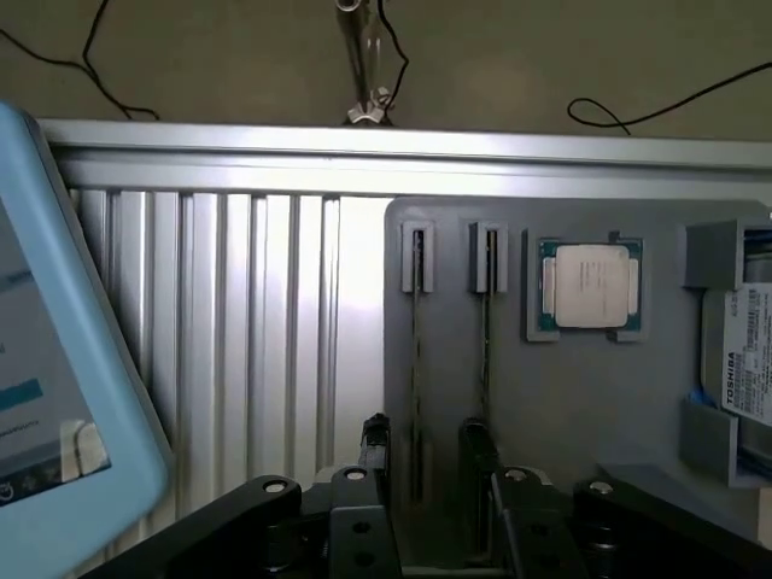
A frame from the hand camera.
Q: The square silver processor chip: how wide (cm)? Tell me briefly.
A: It measures about 4.9 centimetres.
